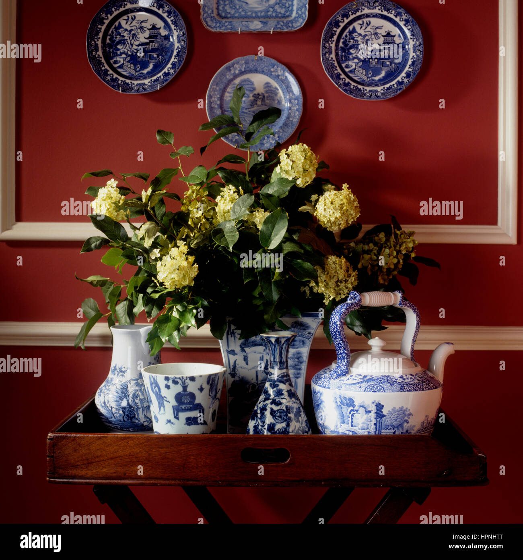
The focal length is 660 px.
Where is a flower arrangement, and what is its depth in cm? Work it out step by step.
Pixel: (240, 241)
Edge pixels: (83, 244), (416, 241)
Span in the image = √((416 − 83)² + (244 − 241)²) = 333 px
True span ≈ 62.7 cm
Distance = focal length × true span / span in the image = 660 × 62.7 / 333 = 124.3 cm
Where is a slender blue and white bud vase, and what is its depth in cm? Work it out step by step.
Pixel: (278, 393)
Edge pixels: (278, 330), (278, 432)
Span in the image = 432 − 330 = 102 px
True span ≈ 18.6 cm
Distance = focal length × true span / span in the image = 660 × 18.6 / 102 = 120.4 cm
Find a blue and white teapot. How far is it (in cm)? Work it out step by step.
Pixel: (378, 378)
Edge pixels: (363, 433), (401, 293)
Span in the image = √((401 − 363)² + (433 − 293)²) = 145 px
True span ≈ 26.1 cm
Distance = focal length × true span / span in the image = 660 × 26.1 / 145 = 118.8 cm
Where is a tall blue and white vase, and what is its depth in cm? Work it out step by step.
Pixel: (256, 366)
Edge pixels: (227, 432), (316, 311)
Span in the image = √((316 − 227)² + (432 − 311)²) = 150 px
True span ≈ 29.8 cm
Distance = focal length × true span / span in the image = 660 × 29.8 / 150 = 131.1 cm
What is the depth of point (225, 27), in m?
1.588
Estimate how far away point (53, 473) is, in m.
1.166
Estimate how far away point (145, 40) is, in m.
1.596
